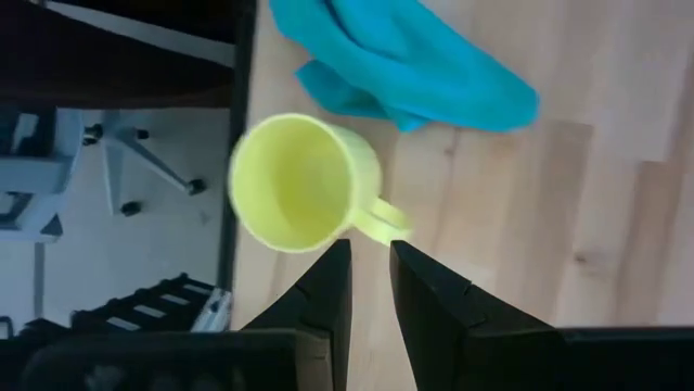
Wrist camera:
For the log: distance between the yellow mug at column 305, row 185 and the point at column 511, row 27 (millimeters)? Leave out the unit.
193
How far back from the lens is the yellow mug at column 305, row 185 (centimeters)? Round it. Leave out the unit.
29
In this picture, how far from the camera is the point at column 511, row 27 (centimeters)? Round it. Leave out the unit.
25
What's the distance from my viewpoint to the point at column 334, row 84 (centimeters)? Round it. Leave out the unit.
28
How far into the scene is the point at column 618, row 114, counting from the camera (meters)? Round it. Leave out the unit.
0.23
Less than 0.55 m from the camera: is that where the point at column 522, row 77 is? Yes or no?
Yes.
